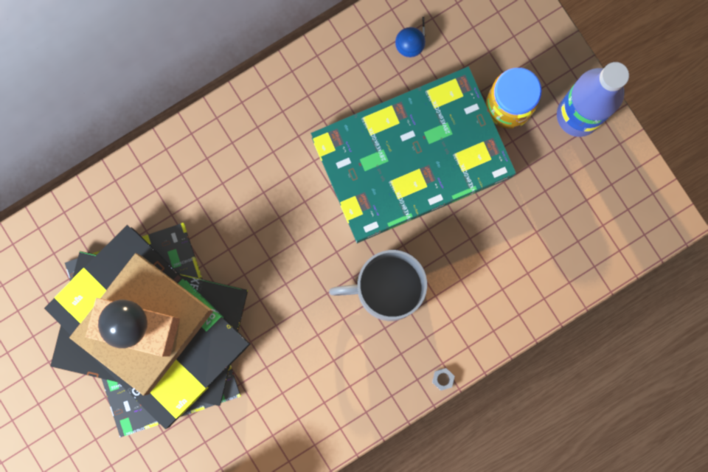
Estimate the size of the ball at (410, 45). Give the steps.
Physical size ≈ 3.8 cm
Opposite edges: (410, 27), (410, 57)
Apparent size = 57 - 27 = 30 px
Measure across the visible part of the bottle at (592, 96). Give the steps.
Physical size ≈ 5.8 cm
Opposite edges: (577, 81), (611, 115)
Apparent size = √((611 - 577)² + (115 - 81)²) = 48 px
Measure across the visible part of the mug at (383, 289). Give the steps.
Physical size ≈ 8.7 cm
Opposite edges: (364, 265), (405, 317)
Apparent size = √((405 - 364)² + (317 - 265)²) = 66 px
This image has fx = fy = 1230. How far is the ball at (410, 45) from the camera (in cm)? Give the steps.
Depth = focal length × physical size / apparent size = 1230 × 3.8 / 30 = 155.8 cm
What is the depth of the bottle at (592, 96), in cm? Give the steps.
Depth = focal length × physical size / apparent size = 1230 × 5.8 / 48 = 148.6 cm
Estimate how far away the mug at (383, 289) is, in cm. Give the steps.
Depth = focal length × physical size / apparent size = 1230 × 8.7 / 66 = 162.1 cm
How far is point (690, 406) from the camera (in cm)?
231.6
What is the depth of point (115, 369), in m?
1.507
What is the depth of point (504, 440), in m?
2.311
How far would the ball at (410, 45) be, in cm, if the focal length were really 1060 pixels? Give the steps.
Depth = focal length × physical size / apparent size = 1060 × 3.8 / 30 = 134.3 cm
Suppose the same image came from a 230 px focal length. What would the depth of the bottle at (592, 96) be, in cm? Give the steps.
Depth = focal length × physical size / apparent size = 230 × 5.8 / 48 = 27.8 cm
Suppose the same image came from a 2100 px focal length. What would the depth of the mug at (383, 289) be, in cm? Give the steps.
Depth = focal length × physical size / apparent size = 2100 × 8.7 / 66 = 276.8 cm
